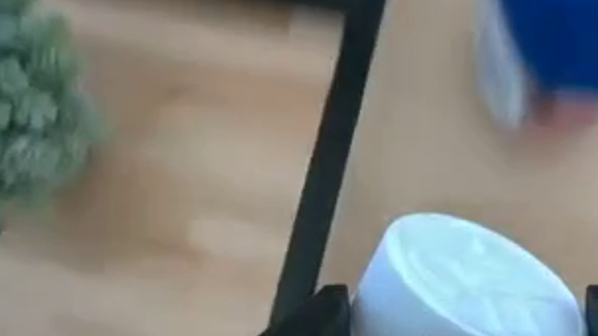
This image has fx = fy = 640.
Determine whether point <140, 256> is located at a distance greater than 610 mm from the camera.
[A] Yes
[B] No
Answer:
[B] No
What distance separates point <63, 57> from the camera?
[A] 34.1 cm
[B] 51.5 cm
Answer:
[A] 34.1 cm
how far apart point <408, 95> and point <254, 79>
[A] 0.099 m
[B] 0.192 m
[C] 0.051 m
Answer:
[B] 0.192 m
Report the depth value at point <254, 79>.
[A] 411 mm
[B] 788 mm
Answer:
[A] 411 mm
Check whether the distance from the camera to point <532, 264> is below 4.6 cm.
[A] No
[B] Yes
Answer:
[A] No
